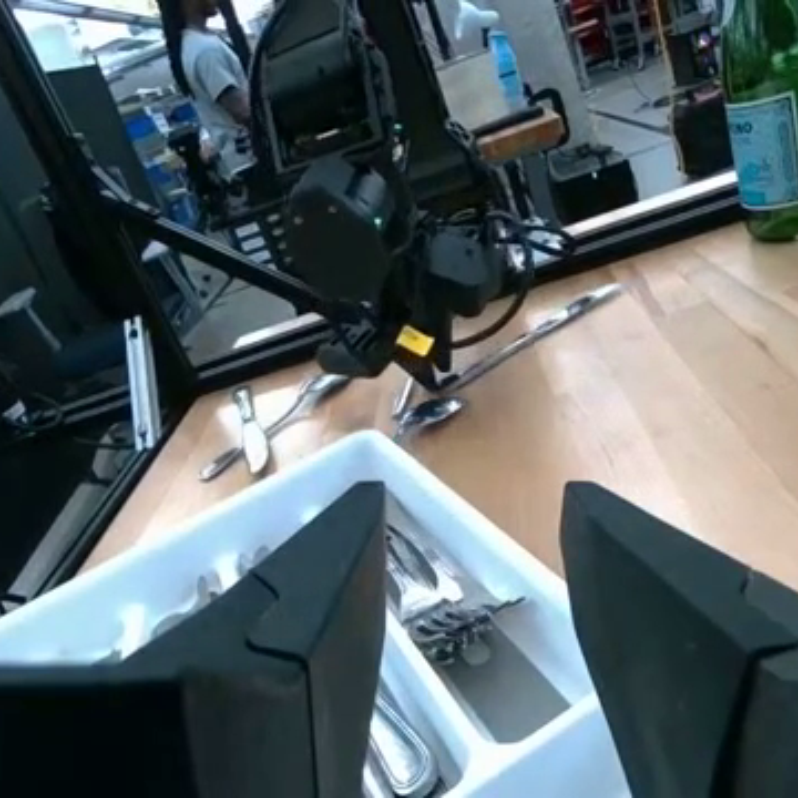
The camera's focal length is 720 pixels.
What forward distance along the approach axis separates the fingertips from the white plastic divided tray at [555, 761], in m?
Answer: 0.080 m.
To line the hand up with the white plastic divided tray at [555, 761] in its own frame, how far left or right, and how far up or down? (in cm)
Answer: Right by 3.6 cm / down by 13.5 cm.
